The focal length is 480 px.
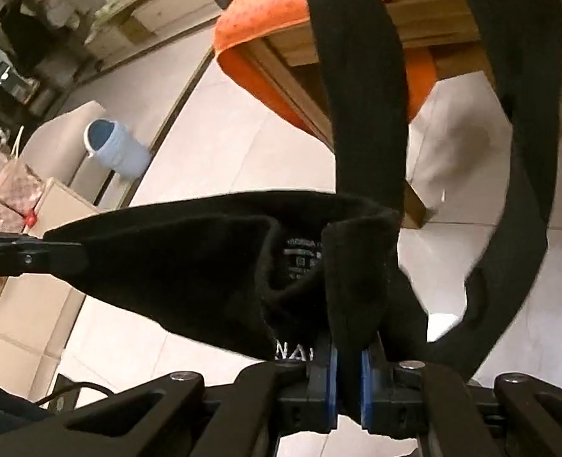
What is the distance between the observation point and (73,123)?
266.2 cm

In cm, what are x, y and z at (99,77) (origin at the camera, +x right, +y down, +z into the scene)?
(-198.9, -159.5, 467.5)

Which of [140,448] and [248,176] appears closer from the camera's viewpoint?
[140,448]

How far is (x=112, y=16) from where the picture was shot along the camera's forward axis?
13.029 feet

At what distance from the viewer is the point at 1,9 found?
4.421 meters

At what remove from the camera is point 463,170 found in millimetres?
1170

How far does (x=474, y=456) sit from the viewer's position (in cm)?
5.8

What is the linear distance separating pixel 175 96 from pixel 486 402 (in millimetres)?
3125

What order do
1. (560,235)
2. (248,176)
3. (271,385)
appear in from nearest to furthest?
1. (271,385)
2. (560,235)
3. (248,176)

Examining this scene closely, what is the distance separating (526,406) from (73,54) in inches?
226.57

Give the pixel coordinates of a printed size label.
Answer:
(299,261)

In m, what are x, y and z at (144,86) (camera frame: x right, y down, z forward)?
(-1.100, -1.104, 3.530)

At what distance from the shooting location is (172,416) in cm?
7.5

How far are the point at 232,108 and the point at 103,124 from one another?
85.6 centimetres

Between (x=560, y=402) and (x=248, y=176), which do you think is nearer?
(x=560, y=402)

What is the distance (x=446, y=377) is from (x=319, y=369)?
1.13 inches

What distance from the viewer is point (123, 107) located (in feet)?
11.772

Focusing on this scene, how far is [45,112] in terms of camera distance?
524.2 centimetres
